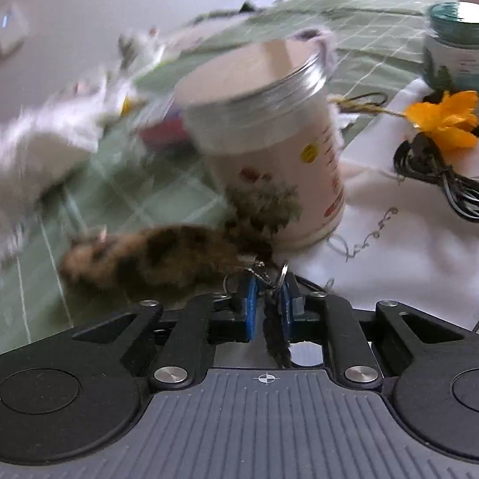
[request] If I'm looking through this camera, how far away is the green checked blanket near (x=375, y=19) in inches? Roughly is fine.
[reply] 17 inches.
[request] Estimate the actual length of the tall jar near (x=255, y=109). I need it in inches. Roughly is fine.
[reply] 5 inches.
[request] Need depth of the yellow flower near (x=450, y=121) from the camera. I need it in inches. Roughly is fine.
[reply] 7 inches.
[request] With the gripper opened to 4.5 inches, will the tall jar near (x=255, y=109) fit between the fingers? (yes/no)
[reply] Yes.
